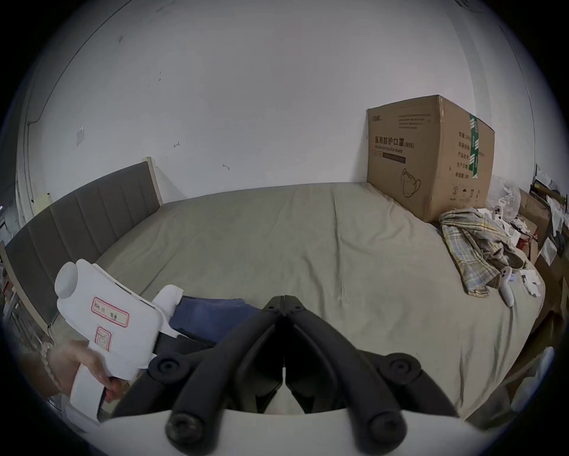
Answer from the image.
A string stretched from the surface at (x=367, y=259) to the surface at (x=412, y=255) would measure 140 millimetres.
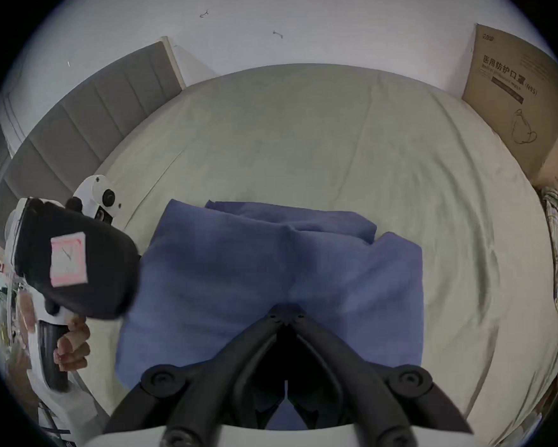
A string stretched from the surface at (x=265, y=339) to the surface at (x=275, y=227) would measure 74 millimetres.
